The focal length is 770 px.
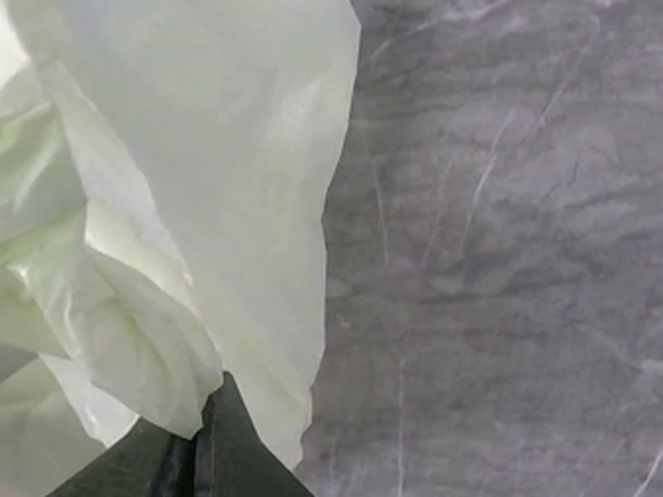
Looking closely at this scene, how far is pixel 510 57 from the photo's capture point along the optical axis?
10.11 inches

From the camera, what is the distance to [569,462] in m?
0.250

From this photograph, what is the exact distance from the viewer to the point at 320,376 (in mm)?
264

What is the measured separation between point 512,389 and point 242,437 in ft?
0.543

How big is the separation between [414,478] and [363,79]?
0.134 m

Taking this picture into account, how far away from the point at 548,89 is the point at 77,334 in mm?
185

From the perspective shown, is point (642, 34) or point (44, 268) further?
point (642, 34)

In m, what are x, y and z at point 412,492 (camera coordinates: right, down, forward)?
(0.027, 0.081, 0.258)

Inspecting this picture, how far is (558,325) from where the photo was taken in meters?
0.252

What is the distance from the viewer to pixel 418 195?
260 mm

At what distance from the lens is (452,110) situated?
0.850 feet

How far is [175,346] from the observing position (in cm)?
12.6

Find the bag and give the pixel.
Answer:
[79, 120]

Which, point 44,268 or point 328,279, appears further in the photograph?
point 328,279

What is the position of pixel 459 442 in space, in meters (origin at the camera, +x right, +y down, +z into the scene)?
(0.041, 0.064, 0.256)

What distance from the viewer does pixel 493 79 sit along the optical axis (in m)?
0.257

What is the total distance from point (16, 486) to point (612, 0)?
0.820 feet
